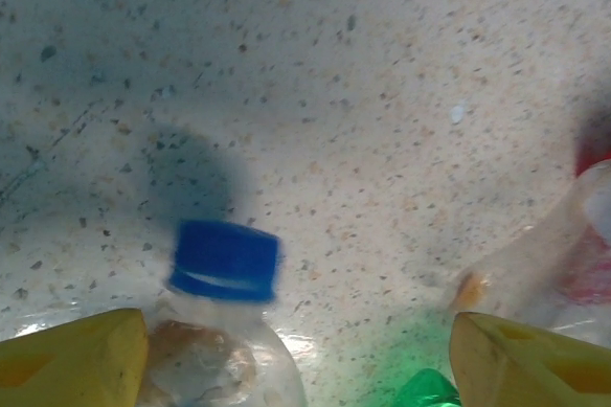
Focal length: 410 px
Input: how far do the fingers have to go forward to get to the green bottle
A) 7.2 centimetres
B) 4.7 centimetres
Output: B) 4.7 centimetres
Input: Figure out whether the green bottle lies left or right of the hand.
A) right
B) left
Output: A) right
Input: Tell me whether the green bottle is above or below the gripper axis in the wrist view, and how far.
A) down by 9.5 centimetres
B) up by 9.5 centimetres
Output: A) down by 9.5 centimetres
